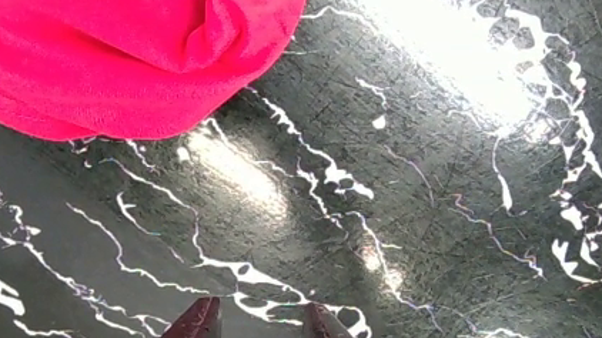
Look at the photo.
Q1. how much left or right till im lined up with the crimson cloth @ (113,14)
A1. left by 57 mm

Q2. What's the remaining forward stroke to the crimson cloth?
A2. 116 mm

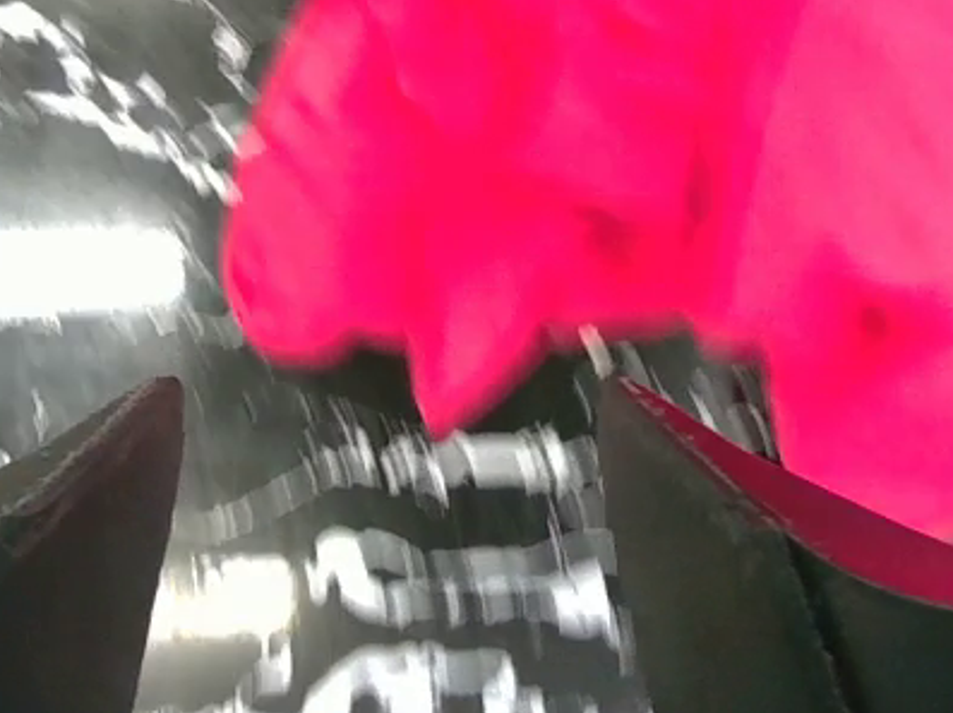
Q3. how much left or right till im lined up with the crimson cloth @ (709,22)
A3. right by 84 mm

Q4. What's the remaining forward stroke to the crimson cloth?
A4. 127 mm

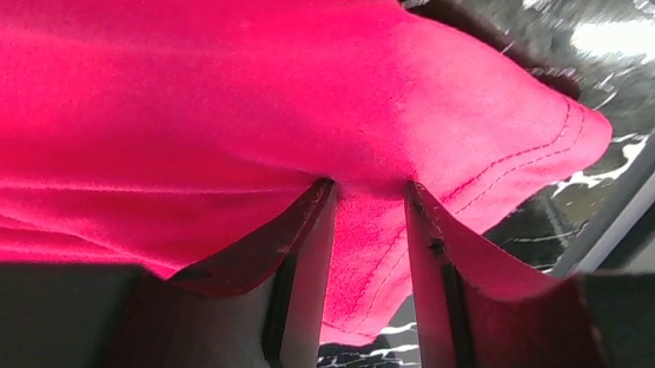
Q5. how much left or right till im lined up with the crimson cloth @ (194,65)
A5. left by 39 mm

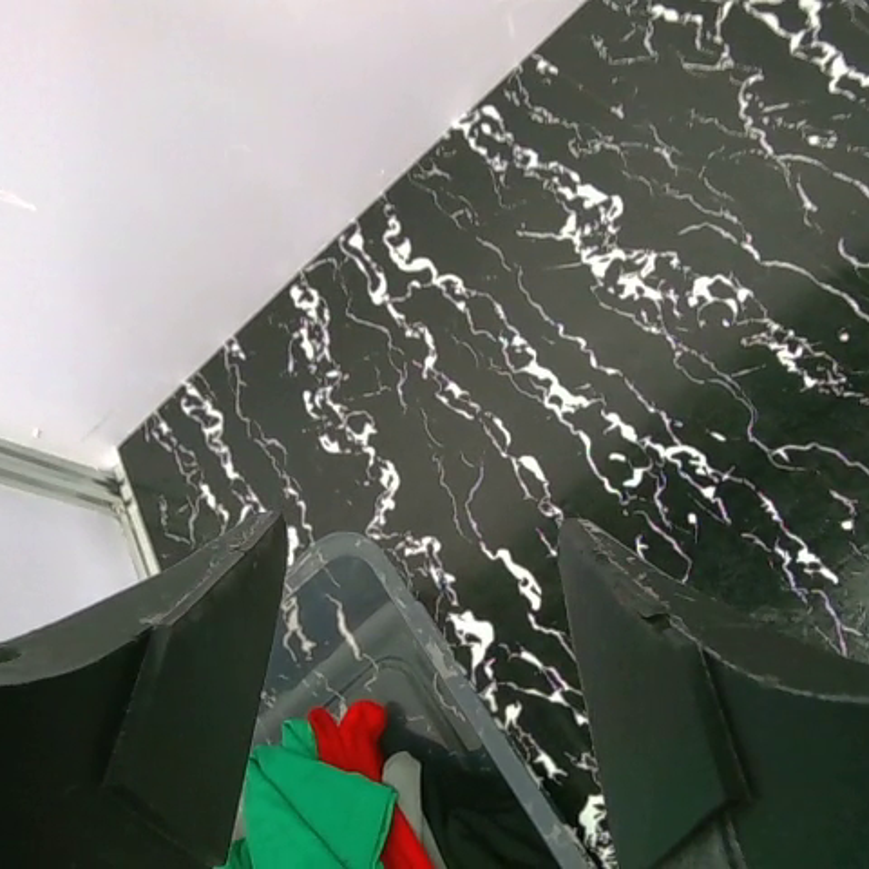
Q6. how much left or right till im lined up with the cloth @ (348,743)
A6. left by 54 mm

